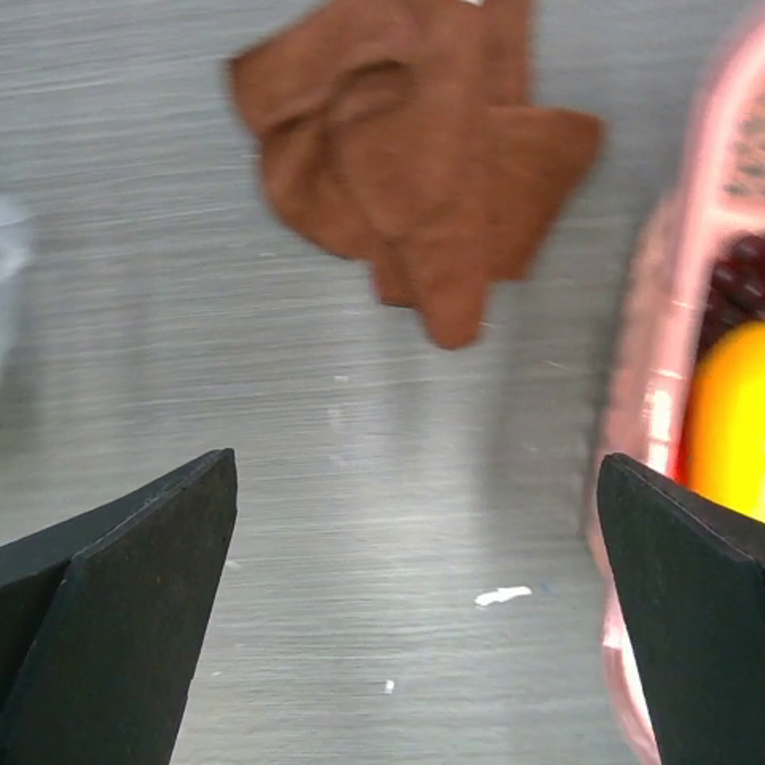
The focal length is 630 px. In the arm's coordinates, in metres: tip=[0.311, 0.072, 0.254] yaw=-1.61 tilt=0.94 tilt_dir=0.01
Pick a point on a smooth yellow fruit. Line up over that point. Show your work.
Smooth yellow fruit: pixel (762, 453)
Where the gripper would land: (449, 443)
Gap right in the picture ≈ 0.134 m
Gap up in the picture ≈ -0.002 m
Picture right, in the arm's axes = (cos(yaw), sin(yaw)) = (cos(-1.61), sin(-1.61)) = (-0.039, -0.999)
Picture up, in the arm's axes = (-sin(yaw), cos(yaw)) = (0.999, -0.039)
Move = gap right × picture right + gap up × picture up = 0.134 × (-0.039, -0.999) + (-0.002) × (0.999, -0.039) = (-0.007, -0.134) m
Goal = tip + move = (0.311, 0.072) + (-0.007, -0.134) = (0.304, -0.062) m
Length of the move = √((-0.007)² + (-0.134)²) = 0.134 m
Lined up before the move (within 0.02 m)? 0.134 ≥ 0.02, so no
